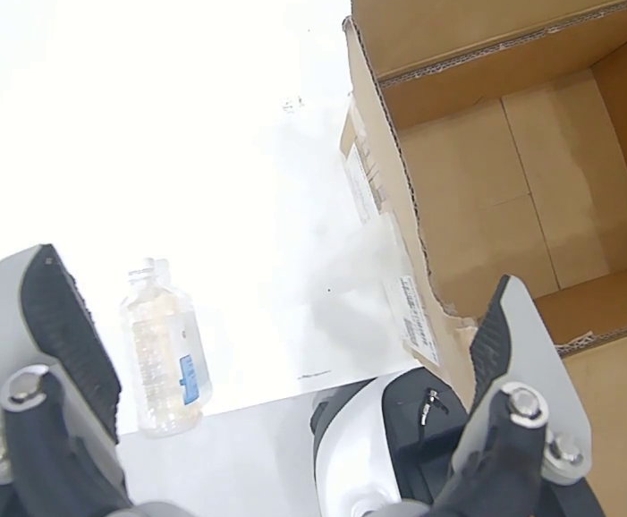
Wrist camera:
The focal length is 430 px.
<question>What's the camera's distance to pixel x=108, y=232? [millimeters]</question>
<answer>469</answer>
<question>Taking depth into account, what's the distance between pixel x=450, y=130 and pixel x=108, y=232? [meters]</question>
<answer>0.397</answer>
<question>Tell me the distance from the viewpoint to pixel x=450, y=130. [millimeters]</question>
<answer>476</answer>
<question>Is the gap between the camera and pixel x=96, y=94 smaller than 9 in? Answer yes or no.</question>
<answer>No.</answer>
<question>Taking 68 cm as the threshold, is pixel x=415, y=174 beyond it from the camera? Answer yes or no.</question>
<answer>No.</answer>
